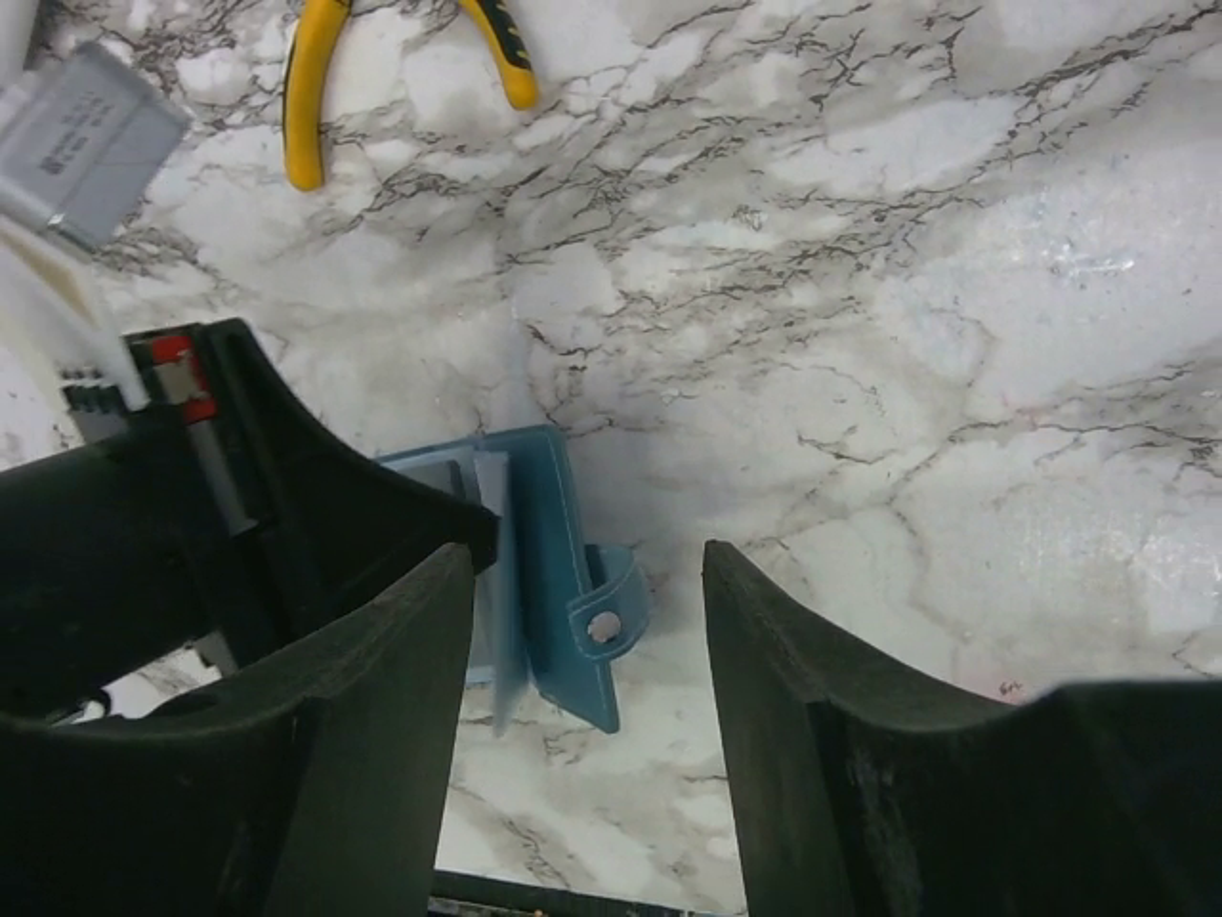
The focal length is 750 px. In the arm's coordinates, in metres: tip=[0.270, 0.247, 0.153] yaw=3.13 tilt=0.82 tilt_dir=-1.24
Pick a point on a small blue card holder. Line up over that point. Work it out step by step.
Small blue card holder: at (537, 583)
Where the gripper would land: (726, 473)
Gap right in the picture ≈ -0.068 m
Gap up in the picture ≈ -0.042 m
Picture right, in the arm's axes = (cos(yaw), sin(yaw)) = (cos(3.13), sin(3.13)) = (-1.000, 0.012)
Picture up, in the arm's axes = (-sin(yaw), cos(yaw)) = (-0.012, -1.000)
Move = gap right × picture right + gap up × picture up = -0.068 × (-1.000, 0.012) + (-0.042) × (-0.012, -1.000) = (0.069, 0.041) m
Goal = tip + move = (0.270, 0.247) + (0.069, 0.041) = (0.339, 0.288) m
Distance to move = √(0.069² + 0.041²) = 0.080 m
Lined up before moving (within 0.02 m)? 0.080 ≥ 0.02, so no
